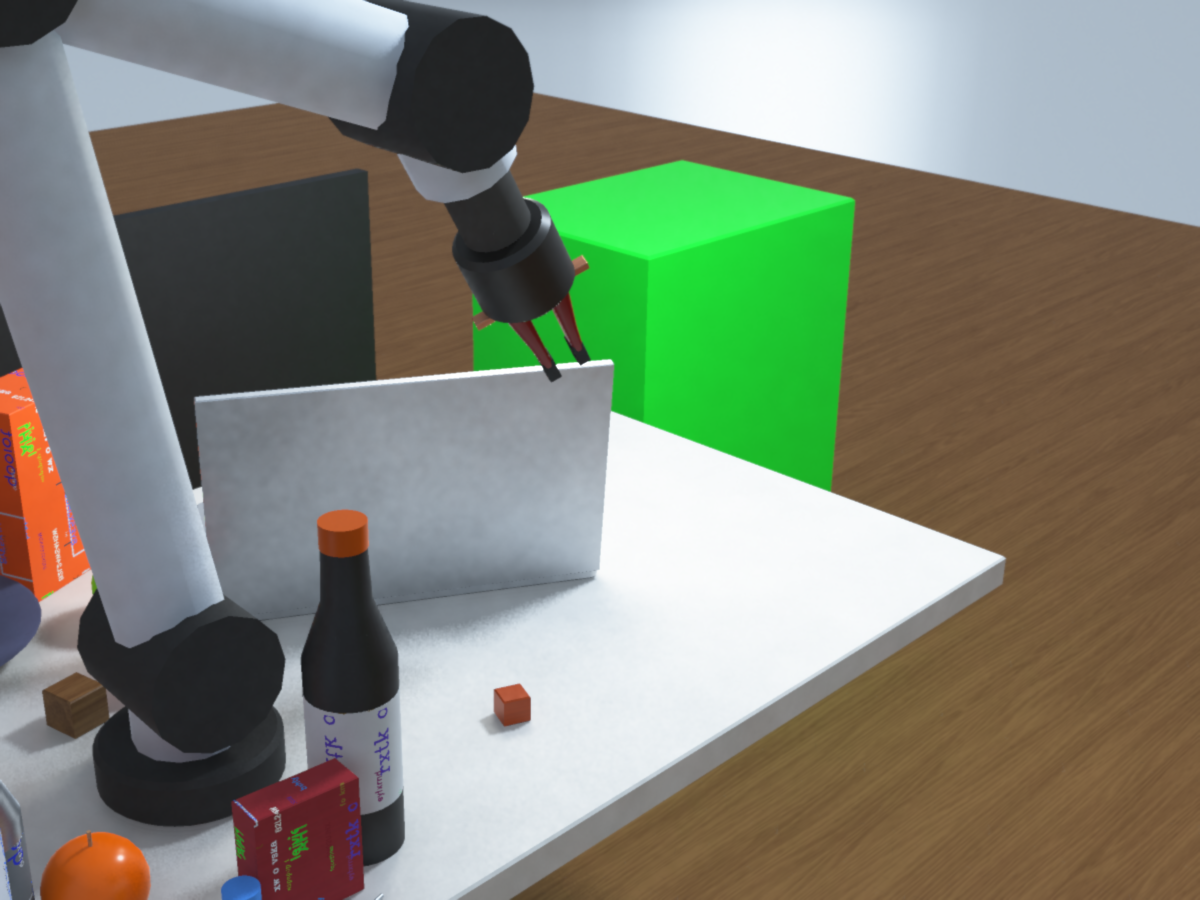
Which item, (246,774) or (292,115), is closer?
(246,774)

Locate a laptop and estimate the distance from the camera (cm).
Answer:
(418, 480), 125.5 cm

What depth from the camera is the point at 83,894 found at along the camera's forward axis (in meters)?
0.899

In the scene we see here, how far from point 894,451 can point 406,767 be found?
2.278 m

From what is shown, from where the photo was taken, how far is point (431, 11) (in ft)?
3.204

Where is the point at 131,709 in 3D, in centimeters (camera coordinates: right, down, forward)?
(-30.5, 16.9, 101.7)

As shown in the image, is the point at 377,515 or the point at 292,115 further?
the point at 292,115

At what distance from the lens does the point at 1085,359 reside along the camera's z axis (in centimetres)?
377.8

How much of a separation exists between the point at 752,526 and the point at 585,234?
77.2 cm

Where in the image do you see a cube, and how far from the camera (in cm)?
[75,705], 111.1 cm

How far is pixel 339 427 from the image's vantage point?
1.209 metres

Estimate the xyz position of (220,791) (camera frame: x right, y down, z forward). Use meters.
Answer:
(-0.249, 0.224, 1.025)

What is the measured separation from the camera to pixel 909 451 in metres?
3.238

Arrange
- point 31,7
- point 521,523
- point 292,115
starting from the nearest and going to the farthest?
point 31,7 → point 521,523 → point 292,115

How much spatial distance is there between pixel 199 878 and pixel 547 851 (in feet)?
0.729

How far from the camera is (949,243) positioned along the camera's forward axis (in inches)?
185.56

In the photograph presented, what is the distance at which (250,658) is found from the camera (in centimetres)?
102.1

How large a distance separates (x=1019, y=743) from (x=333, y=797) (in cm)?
154.5

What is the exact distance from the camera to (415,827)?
3.391 feet
